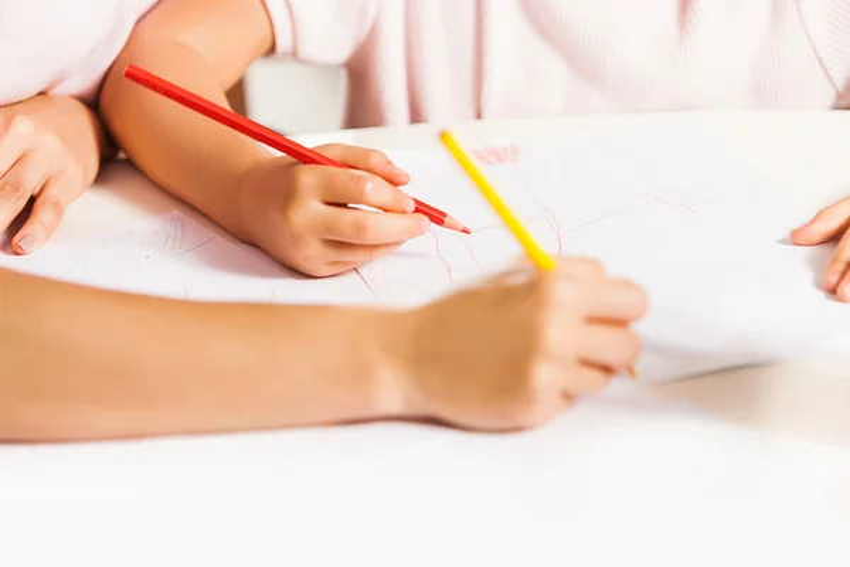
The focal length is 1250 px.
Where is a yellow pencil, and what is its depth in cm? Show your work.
Position in the image: (502, 207)
Endpoints: (442, 133), (632, 374)
Size in the image = √((632 - 442)² + (374 - 133)²) = 307 px
Real size ≈ 15.0 cm
Depth = focal length × real size / size in the image = 1250 × 15.0 / 307 = 61.1 cm
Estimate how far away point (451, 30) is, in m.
0.90
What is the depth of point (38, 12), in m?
0.75
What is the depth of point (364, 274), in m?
0.66
